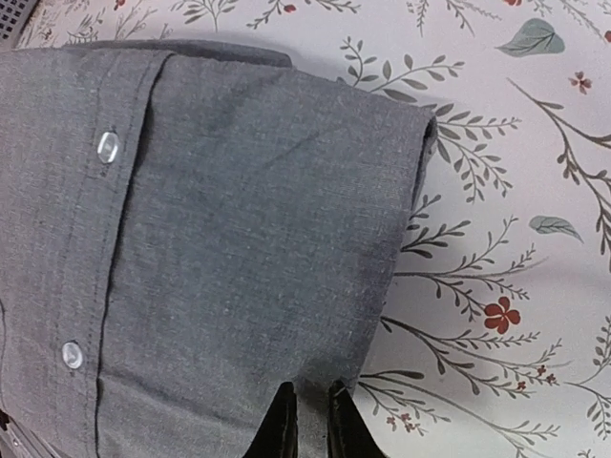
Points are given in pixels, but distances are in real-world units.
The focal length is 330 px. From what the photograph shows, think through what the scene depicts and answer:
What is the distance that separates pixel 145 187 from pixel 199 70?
51mm

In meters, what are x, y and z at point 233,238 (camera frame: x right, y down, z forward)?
(-0.026, 0.004, 0.111)

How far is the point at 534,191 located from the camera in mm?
100

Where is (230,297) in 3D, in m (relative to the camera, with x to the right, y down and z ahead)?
(-0.027, 0.025, 0.110)

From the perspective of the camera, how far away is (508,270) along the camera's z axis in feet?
0.336

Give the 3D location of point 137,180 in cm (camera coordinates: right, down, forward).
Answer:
(-6.8, -1.9, 11.8)

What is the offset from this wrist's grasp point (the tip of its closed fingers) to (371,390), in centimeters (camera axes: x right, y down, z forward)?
(2.4, 1.2, 2.3)

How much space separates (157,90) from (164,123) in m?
0.017

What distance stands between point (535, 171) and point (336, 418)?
0.107m

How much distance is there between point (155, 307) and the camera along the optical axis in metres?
0.116

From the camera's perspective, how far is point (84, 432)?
117 mm

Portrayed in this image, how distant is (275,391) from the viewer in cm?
10.7

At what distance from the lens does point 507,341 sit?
10.1 cm

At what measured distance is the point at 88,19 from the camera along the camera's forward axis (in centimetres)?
18.7

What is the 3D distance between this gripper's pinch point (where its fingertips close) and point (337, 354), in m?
0.017

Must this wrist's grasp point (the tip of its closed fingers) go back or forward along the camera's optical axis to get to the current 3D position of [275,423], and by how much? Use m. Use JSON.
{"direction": "back", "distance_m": 0.025}

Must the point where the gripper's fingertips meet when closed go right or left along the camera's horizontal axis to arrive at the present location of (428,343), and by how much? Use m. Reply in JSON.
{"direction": "right", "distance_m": 0.044}

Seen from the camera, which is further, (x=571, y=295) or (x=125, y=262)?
(x=125, y=262)

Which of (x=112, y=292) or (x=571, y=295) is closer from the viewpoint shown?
(x=571, y=295)

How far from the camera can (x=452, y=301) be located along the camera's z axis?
10.8cm

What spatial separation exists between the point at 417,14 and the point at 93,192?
16.0 cm

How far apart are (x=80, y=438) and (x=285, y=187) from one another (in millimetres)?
167

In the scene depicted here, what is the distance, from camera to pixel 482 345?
0.104 metres

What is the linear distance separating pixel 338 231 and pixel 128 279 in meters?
0.087
